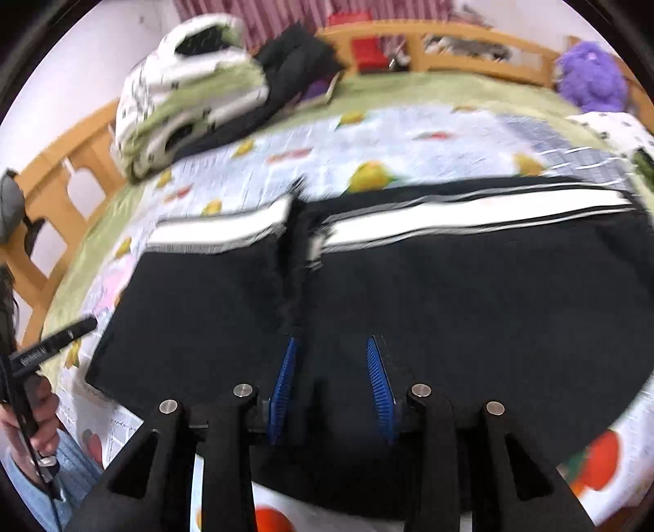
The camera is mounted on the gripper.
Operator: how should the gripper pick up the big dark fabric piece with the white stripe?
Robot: pinch an edge, lift gently
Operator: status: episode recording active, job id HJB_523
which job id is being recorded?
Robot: The job id is HJB_523.
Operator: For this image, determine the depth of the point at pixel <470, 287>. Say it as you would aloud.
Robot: seventeen centimetres
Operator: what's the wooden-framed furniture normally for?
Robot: It's a bed, normally used for sleeping or resting.
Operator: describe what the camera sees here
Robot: A gripper with black and blue fingers is over a black cloth item with a white band, spread on a patterned sheet on a wooden-framed bed, with a rolled-up bundle and a fluffy purple item near the far edge.
